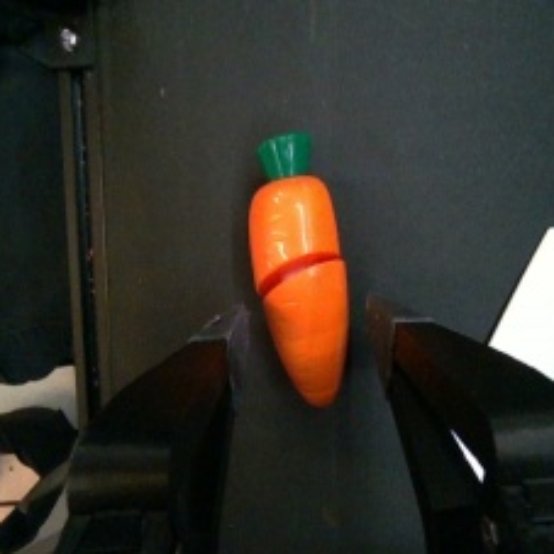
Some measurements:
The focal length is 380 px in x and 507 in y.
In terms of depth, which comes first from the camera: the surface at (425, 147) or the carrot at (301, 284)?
The carrot at (301, 284)
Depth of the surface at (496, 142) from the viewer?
~6.4 inches
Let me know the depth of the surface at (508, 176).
~6.4 inches
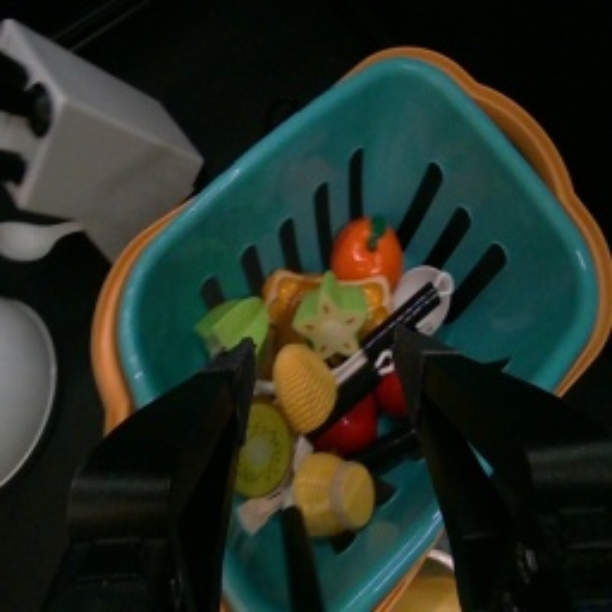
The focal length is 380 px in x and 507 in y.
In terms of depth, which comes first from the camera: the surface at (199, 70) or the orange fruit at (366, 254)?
The orange fruit at (366, 254)
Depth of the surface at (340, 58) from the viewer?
~17.9 inches
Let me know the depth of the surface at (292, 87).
~17.3 inches
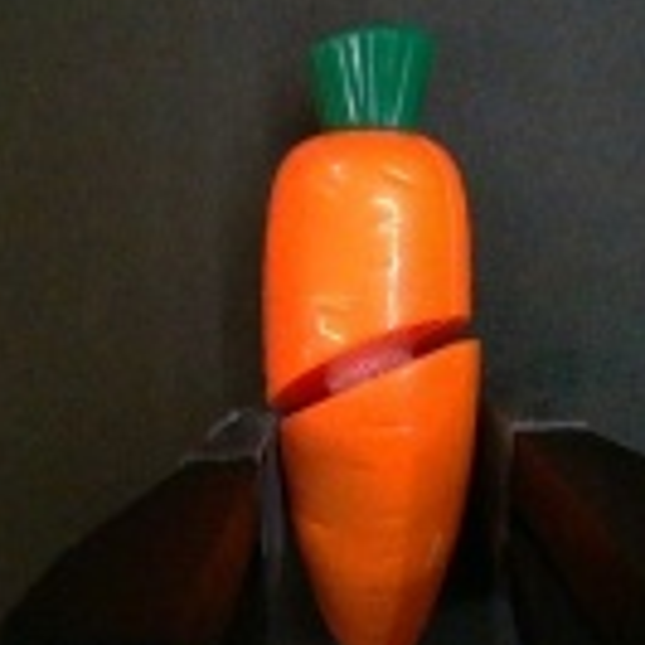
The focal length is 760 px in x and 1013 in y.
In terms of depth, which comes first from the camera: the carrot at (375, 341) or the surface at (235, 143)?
The carrot at (375, 341)
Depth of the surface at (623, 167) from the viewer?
~5.7 inches
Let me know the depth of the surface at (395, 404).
~4.7 inches
